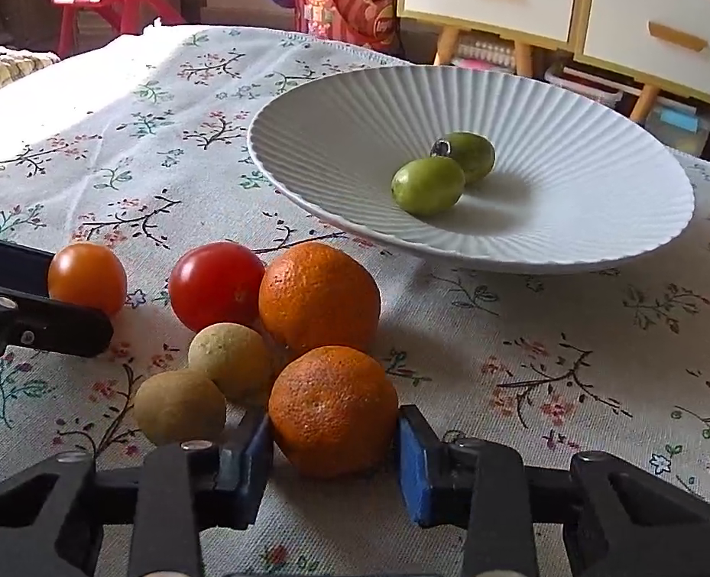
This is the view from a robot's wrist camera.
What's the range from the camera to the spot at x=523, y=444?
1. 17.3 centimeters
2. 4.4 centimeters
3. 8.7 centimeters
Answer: 1. 17.3 centimeters
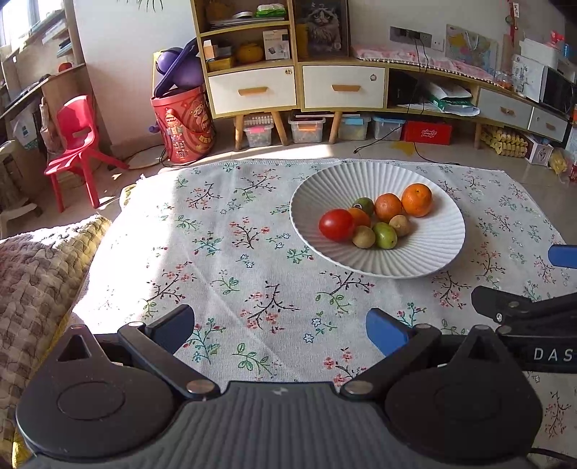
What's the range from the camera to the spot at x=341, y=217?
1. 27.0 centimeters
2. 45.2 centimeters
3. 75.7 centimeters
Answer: 1. 27.0 centimeters
